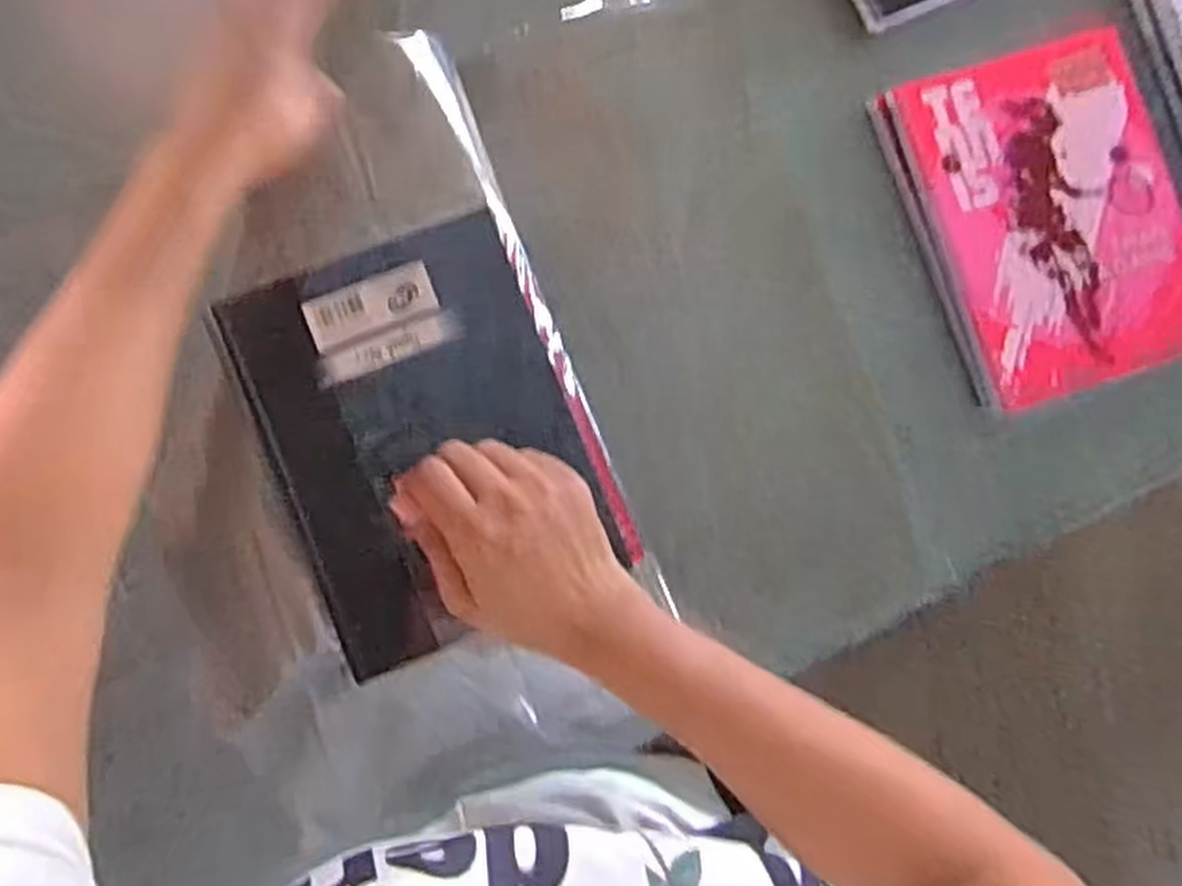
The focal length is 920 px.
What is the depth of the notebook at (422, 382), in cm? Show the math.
Opposite edges: (314, 267), (461, 638)
True size ≈ 19.7 cm
Apparent size = √((461 - 314)² + (638 - 267)²) = 399 px
Distance = focal length · true size / apparent size = 920 · 19.7 / 399 = 45.4 cm
